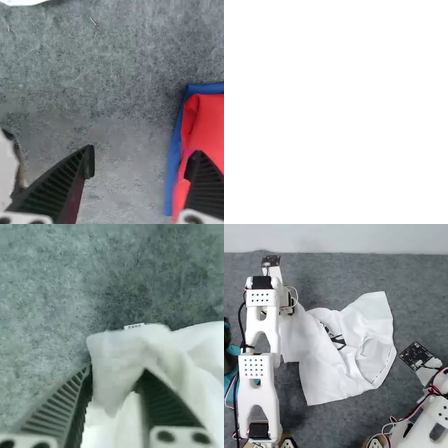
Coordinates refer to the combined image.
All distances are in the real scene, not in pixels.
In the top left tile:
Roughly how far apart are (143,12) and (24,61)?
0.359 feet

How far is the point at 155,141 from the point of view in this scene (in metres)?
0.236

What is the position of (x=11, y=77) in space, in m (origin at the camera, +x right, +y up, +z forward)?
(-0.084, 0.029, 0.177)

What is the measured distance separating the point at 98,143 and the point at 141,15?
0.422ft

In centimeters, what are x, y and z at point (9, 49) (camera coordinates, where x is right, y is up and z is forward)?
(-8.3, 5.1, 16.9)

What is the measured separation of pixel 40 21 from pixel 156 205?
0.247 metres

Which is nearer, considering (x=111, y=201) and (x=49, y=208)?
(x=49, y=208)

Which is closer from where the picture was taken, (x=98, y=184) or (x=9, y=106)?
(x=9, y=106)

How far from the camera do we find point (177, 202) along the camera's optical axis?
224 mm

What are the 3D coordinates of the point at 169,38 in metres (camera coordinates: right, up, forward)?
(0.053, 0.068, 0.198)

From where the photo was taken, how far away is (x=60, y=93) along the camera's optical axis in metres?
0.191

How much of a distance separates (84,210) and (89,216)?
0.013 meters

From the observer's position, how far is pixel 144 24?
0.188 m

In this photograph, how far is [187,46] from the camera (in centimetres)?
20.4

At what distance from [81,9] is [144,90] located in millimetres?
93

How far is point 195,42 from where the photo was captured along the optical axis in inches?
8.07

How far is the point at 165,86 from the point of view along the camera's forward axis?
214 millimetres

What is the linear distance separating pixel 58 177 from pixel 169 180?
7.67 inches

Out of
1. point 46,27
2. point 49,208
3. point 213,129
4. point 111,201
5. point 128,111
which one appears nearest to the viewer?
point 49,208

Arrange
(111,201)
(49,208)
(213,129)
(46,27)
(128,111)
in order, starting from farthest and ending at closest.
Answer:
(111,201) > (128,111) > (213,129) > (46,27) > (49,208)

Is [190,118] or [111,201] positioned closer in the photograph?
[190,118]

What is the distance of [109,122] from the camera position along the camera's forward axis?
0.214m

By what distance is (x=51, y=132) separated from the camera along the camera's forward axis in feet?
0.668
